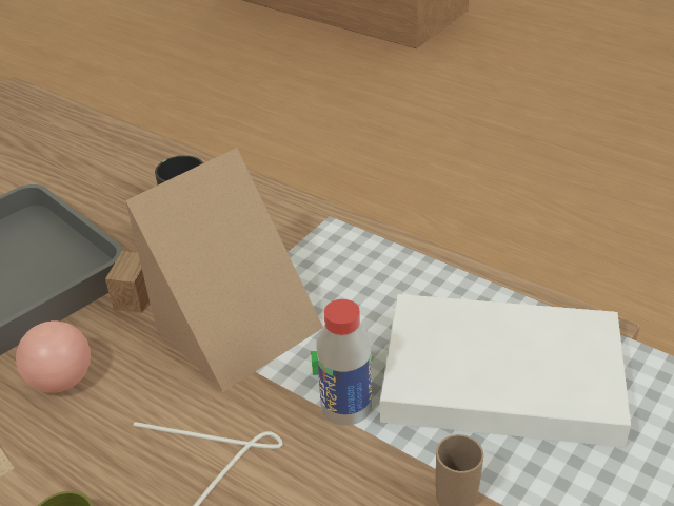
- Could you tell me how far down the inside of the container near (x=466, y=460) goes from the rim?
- 4.9 centimetres
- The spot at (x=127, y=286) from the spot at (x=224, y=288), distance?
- 12.1 centimetres
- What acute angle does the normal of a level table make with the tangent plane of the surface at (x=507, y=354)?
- 90°
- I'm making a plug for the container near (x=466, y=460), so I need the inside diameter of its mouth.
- 3.4 centimetres
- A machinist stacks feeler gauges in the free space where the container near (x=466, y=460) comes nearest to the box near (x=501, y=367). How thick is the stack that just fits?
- 5.1 centimetres
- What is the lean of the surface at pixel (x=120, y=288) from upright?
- 0°
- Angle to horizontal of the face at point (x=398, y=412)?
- 90°
